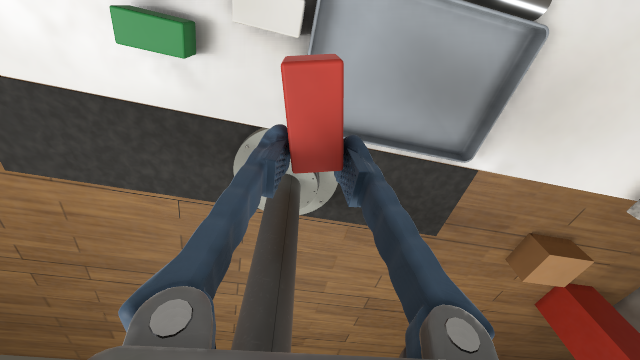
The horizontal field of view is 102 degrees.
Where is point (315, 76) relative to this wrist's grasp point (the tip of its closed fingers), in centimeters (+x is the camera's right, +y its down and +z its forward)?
(0.2, -3.1, -5.0)

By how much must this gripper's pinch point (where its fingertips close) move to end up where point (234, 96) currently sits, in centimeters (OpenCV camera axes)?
(-9.1, -7.5, 11.7)

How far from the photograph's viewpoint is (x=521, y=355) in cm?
266.4

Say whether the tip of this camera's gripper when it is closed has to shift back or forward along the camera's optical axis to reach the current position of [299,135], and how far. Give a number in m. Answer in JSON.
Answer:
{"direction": "back", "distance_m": 0.036}

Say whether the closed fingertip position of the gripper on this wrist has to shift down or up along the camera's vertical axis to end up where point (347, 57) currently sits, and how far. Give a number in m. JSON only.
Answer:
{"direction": "up", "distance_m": 0.108}

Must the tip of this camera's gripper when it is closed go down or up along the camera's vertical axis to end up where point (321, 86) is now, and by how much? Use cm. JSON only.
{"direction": "up", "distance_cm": 2.7}

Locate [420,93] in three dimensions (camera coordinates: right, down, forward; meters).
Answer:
(0.112, -0.097, 0.293)

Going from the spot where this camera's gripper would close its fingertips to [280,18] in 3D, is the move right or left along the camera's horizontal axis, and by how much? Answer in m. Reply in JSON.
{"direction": "left", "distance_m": 0.030}

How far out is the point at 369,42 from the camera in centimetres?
26.4

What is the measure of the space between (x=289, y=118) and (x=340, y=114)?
0.026 m

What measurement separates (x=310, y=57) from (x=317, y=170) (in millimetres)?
60

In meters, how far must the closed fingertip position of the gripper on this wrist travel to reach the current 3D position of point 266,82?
0.150

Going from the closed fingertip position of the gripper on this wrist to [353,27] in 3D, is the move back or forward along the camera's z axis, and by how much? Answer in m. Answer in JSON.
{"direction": "forward", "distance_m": 0.080}

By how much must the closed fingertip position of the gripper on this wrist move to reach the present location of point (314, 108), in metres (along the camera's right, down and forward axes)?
(0.001, -0.018, -0.043)

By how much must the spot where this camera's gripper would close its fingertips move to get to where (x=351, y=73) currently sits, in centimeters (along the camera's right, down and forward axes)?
(3.8, -9.5, 10.4)

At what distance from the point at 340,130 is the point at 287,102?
31 millimetres

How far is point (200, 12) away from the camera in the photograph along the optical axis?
0.816ft

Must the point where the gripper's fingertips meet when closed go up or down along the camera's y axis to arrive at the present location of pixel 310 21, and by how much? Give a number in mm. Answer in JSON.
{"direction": "up", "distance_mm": 136}

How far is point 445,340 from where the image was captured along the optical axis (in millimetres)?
70

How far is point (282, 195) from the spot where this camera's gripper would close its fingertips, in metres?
0.930
